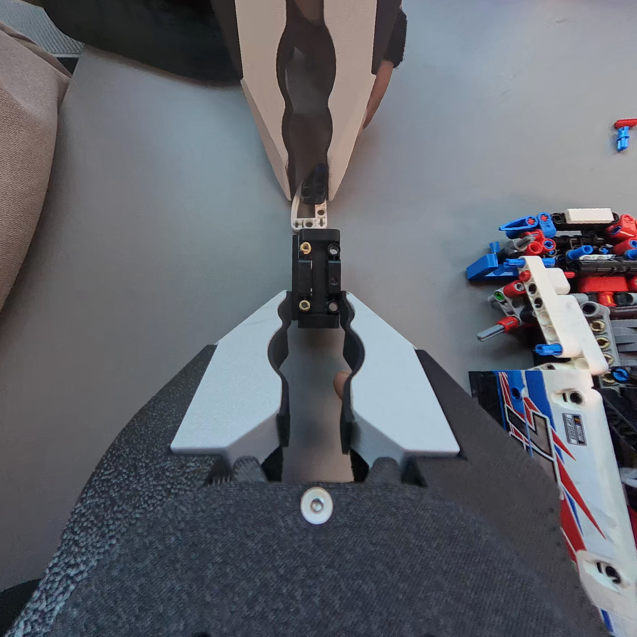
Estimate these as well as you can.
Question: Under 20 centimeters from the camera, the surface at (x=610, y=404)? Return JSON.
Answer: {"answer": true}

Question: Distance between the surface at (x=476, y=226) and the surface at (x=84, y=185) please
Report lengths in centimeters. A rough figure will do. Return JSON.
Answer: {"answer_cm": 27}

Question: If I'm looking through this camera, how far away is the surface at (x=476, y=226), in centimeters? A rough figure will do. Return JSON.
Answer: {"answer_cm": 18}

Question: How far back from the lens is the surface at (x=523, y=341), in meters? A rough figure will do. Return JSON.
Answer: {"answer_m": 0.16}

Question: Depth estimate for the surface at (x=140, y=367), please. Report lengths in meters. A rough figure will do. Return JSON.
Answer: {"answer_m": 0.16}

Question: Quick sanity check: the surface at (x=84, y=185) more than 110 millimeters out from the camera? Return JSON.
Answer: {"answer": true}

